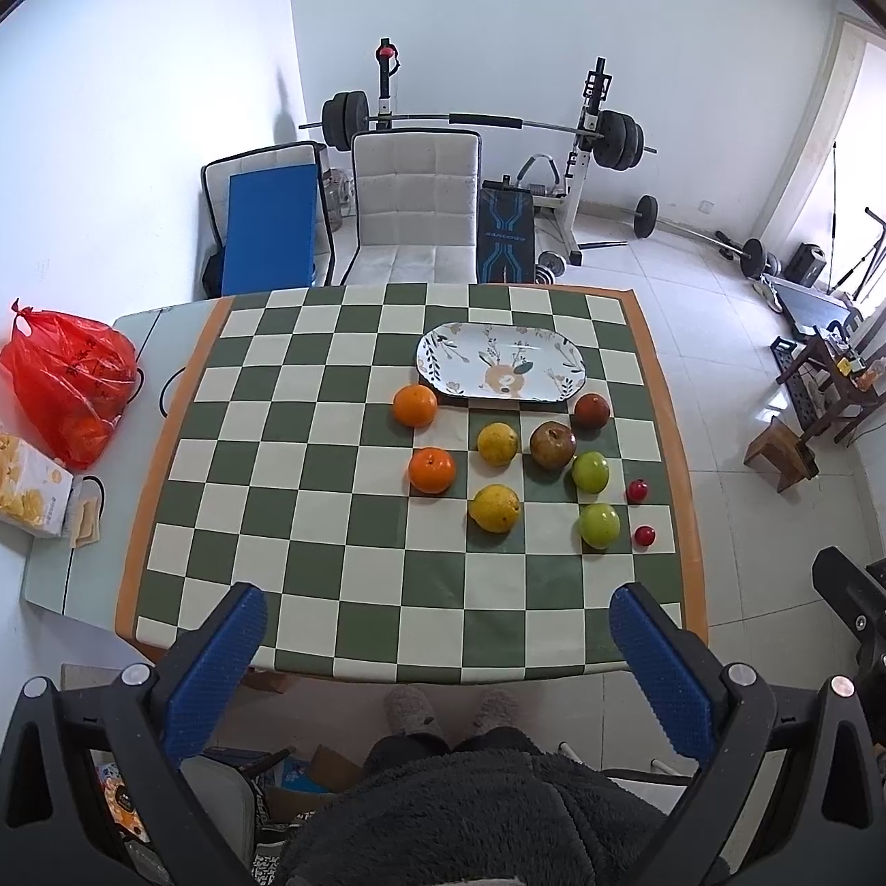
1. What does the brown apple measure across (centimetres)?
6.4 centimeters
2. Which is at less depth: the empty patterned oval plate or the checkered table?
The checkered table
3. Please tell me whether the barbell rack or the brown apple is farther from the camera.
The barbell rack
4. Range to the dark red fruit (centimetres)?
57.1 centimeters
